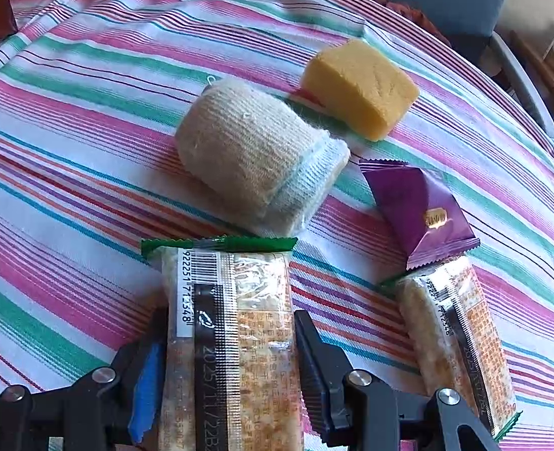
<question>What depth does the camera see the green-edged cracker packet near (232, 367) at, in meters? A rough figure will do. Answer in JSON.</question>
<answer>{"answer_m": 0.09}</answer>
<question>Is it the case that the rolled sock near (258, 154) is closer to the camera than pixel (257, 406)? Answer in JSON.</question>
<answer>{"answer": false}</answer>
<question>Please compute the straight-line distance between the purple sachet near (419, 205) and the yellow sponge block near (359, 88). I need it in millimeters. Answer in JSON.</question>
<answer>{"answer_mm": 74}</answer>
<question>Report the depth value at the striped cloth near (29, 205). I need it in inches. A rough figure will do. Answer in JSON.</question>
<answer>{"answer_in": 5}</answer>
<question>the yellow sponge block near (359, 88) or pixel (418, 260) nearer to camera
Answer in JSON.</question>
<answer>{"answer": "pixel (418, 260)"}</answer>
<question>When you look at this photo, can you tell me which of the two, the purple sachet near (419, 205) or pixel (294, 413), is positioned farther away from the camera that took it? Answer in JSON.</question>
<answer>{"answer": "purple sachet near (419, 205)"}</answer>
